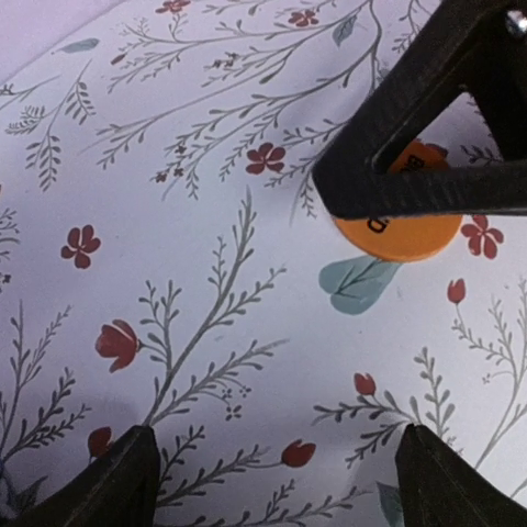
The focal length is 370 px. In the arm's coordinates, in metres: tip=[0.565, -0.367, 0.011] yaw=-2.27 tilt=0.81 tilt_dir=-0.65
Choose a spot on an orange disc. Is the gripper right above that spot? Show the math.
Orange disc: at (389, 238)
Where the gripper would land: (279, 446)
Offset right in the image ≈ 0.034 m
Offset up in the image ≈ 0.062 m
Image right, in the arm's axes = (cos(yaw), sin(yaw)) = (cos(-2.27), sin(-2.27)) = (-0.644, -0.765)
Image up, in the arm's axes = (-sin(yaw), cos(yaw)) = (0.765, -0.644)
Move = offset right × image right + offset up × image up = 0.034 × (-0.644, -0.765) + 0.062 × (0.765, -0.644) = (0.026, -0.066) m
Target = tip + move = (0.565, -0.367) + (0.026, -0.066) = (0.591, -0.433) m
Length of the move = √(0.026² + (-0.066)²) = 0.071 m
Lined up (within 0.02 m)? 0.071 ≥ 0.02, so no
